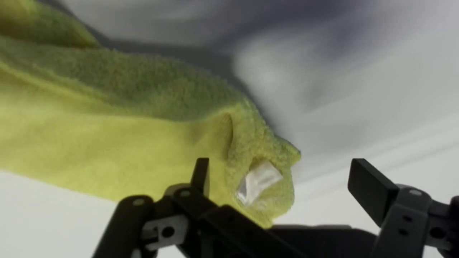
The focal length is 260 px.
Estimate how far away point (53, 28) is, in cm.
13.3
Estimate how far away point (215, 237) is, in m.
0.089
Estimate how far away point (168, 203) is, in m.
0.115
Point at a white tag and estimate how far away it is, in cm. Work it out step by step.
Pixel: (263, 176)
Edge pixels: (237, 198), (274, 167)
Apparent size = √((274 - 237)² + (198 - 167)²) = 48 px
Physical size ≈ 3.4 cm
Distance from the camera = focal length × physical size / apparent size = 260 × 3.4 / 48 = 18.4 cm
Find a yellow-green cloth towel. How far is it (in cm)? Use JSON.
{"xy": [113, 115], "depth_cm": 15.2}
